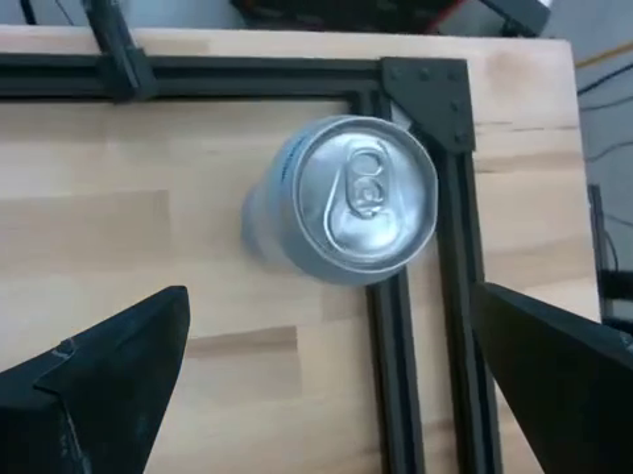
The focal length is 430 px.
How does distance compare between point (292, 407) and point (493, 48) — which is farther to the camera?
point (493, 48)

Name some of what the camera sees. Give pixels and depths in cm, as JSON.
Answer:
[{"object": "black frame rail", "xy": [396, 348], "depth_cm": 27.1}]

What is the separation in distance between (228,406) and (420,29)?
40.01 inches

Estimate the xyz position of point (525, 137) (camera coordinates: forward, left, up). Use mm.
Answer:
(309, -149, 71)

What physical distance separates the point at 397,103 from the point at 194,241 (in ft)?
0.497

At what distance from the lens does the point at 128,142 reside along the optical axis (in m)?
0.241

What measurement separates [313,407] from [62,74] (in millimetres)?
238

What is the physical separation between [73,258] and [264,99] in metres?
0.144

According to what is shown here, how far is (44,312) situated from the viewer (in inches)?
8.86

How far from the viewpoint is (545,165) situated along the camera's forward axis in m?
0.315

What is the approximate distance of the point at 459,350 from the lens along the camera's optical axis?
0.281 metres

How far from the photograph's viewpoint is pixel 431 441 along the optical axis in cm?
28.1

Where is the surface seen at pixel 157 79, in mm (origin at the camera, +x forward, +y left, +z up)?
(229, 87, 86)

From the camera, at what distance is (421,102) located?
0.274 metres

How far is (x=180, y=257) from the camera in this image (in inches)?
9.68

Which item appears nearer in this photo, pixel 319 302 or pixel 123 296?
pixel 123 296

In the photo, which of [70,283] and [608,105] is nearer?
[70,283]

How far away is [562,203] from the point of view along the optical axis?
12.58 inches
